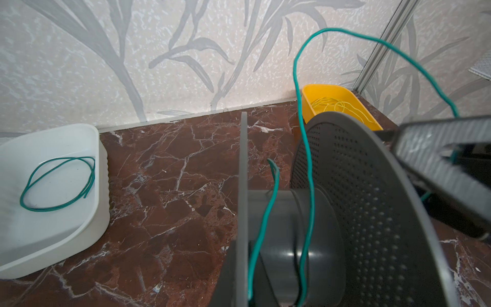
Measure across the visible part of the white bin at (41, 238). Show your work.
Real size ~ 24.3 cm
Edges: (54, 128), (54, 263)
Apparent size = 263 - 128 = 135 px
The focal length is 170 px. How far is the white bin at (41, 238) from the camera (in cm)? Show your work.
Distance from the camera = focal length * real size / apparent size = 170 * 24.3 / 135 = 30.6 cm
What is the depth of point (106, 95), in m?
0.422
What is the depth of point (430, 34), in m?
0.505
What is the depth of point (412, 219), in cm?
6.2
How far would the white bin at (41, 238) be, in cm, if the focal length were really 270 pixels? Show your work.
Distance from the camera = focal length * real size / apparent size = 270 * 24.3 / 135 = 48.6 cm
